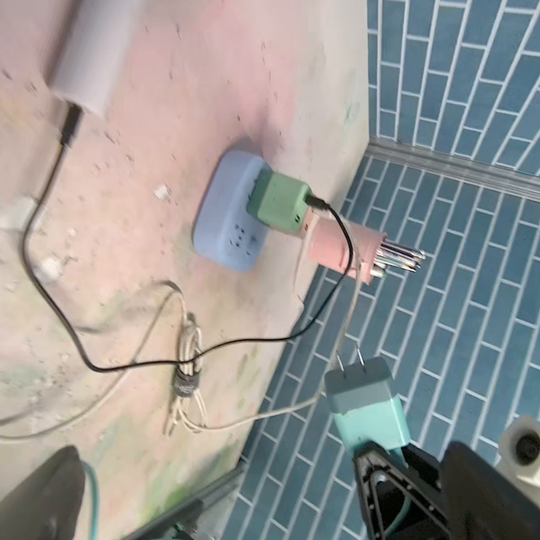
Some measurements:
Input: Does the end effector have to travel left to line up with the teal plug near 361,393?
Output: no
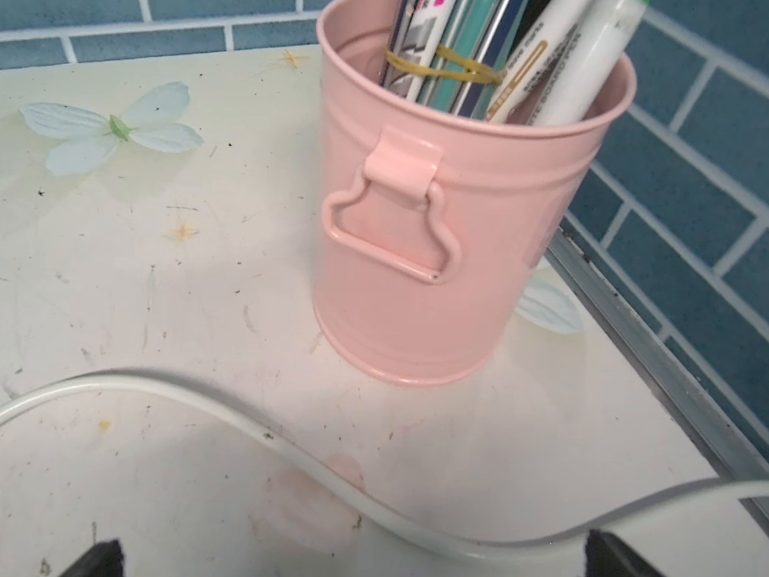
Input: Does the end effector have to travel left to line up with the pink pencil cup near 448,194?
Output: no
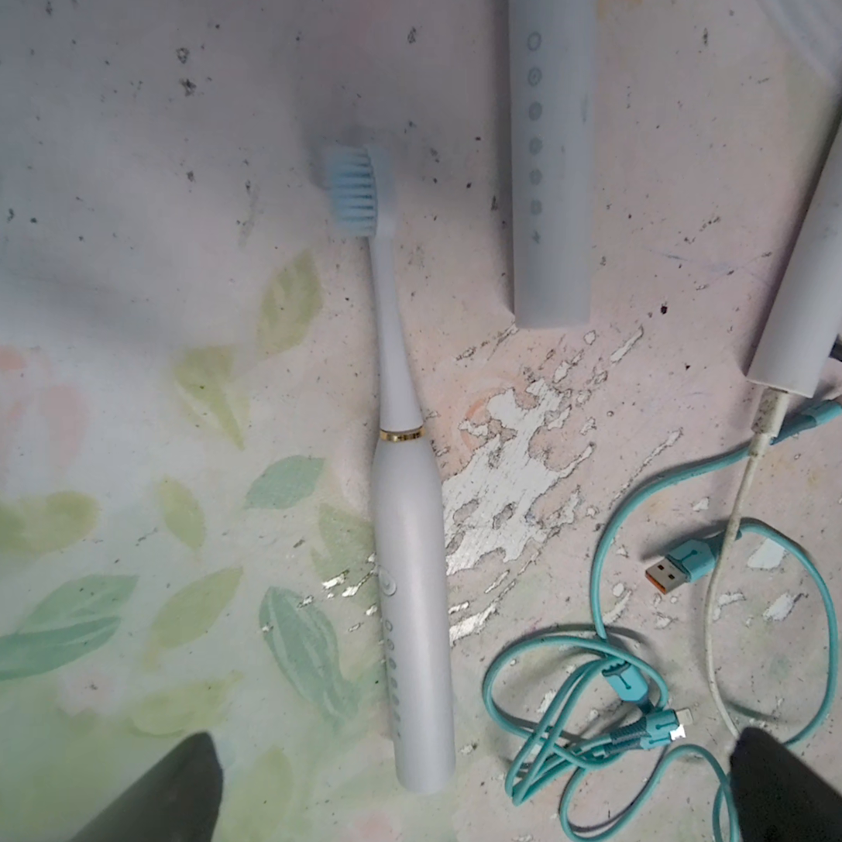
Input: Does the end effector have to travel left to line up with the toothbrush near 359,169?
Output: yes
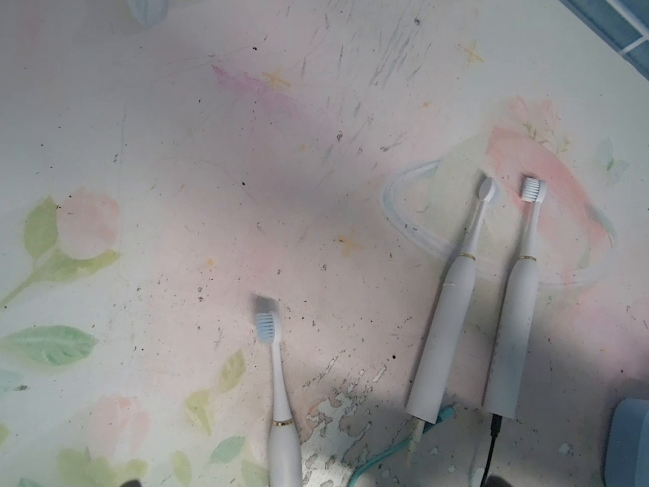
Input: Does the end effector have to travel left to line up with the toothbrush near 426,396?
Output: no
